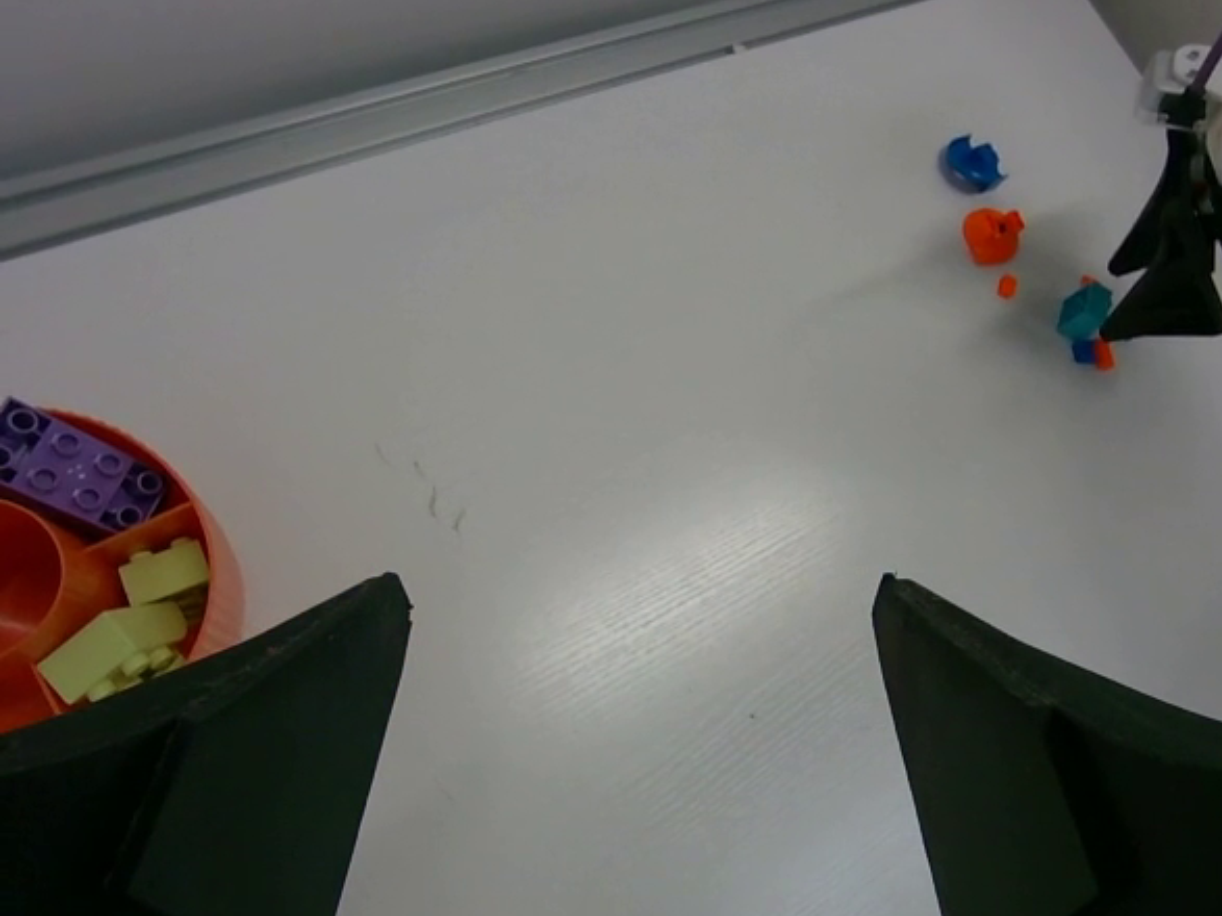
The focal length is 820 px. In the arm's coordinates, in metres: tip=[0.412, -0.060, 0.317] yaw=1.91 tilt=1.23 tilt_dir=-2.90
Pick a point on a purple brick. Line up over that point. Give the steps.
Purple brick: at (57, 469)
Spot straight below the gripper: (513, 728)
Error right in the picture ≈ -0.189 m
Error up in the picture ≈ 0.088 m
Picture right, in the arm's axes = (cos(yaw), sin(yaw)) = (cos(1.91), sin(1.91)) = (-0.333, 0.943)
Picture up, in the arm's axes = (-sin(yaw), cos(yaw)) = (-0.943, -0.333)
Move = error right * picture right + error up * picture up = -0.189 * (-0.333, 0.943) + 0.088 * (-0.943, -0.333) = (-0.020, -0.208) m
Goal = tip + move = (0.412, -0.060) + (-0.020, -0.208) = (0.392, -0.268) m
Distance to move = sqrt((-0.020)^2 + (-0.208)^2) = 0.209 m
Already lined up (within 0.02 m)? 0.209 >= 0.02, so no
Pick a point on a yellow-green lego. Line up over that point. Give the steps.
Yellow-green lego: at (113, 652)
Spot straight below the gripper: (513, 728)
Error right in the picture ≈ -0.156 m
Error up in the picture ≈ 0.018 m
Picture right, in the arm's axes = (cos(yaw), sin(yaw)) = (cos(1.91), sin(1.91)) = (-0.333, 0.943)
Picture up, in the arm's axes = (-sin(yaw), cos(yaw)) = (-0.943, -0.333)
Move = error right * picture right + error up * picture up = -0.156 * (-0.333, 0.943) + 0.018 * (-0.943, -0.333) = (0.035, -0.153) m
Goal = tip + move = (0.412, -0.060) + (0.035, -0.153) = (0.447, -0.213) m
Distance to move = sqrt(0.035^2 + (-0.153)^2) = 0.157 m
Already lined up (within 0.02 m)? 0.157 >= 0.02, so no
